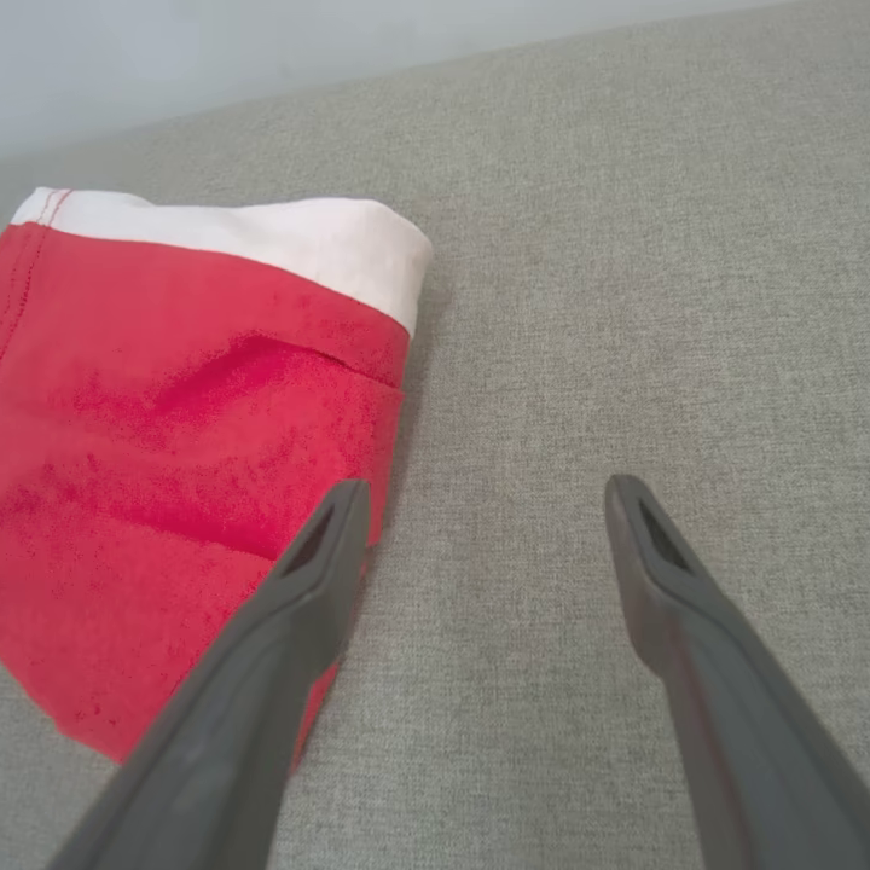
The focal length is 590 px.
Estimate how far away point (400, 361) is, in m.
0.188
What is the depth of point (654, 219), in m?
0.221
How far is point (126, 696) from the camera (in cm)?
17.0
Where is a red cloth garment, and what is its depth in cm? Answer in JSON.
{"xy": [162, 394], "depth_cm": 17.5}
